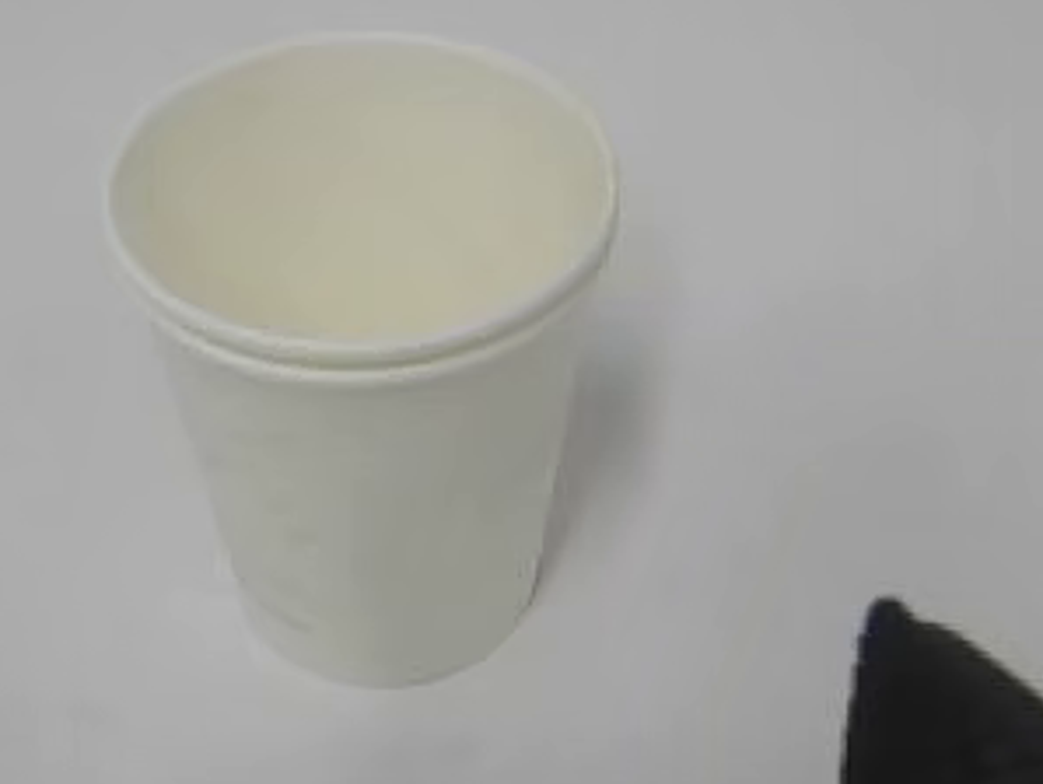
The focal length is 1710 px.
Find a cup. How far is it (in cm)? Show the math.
Location: (362, 225)
Edge pixels: (304, 42), (517, 621)
Size in the image = sqrt((517 - 304)^2 + (621 - 42)^2) = 617 px
True size: about 10.0 cm
Distance = focal length * true size / size in the image = 1710 * 10.0 / 617 = 27.7 cm
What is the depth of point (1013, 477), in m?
0.31
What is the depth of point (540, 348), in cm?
23.4
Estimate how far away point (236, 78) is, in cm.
26.4
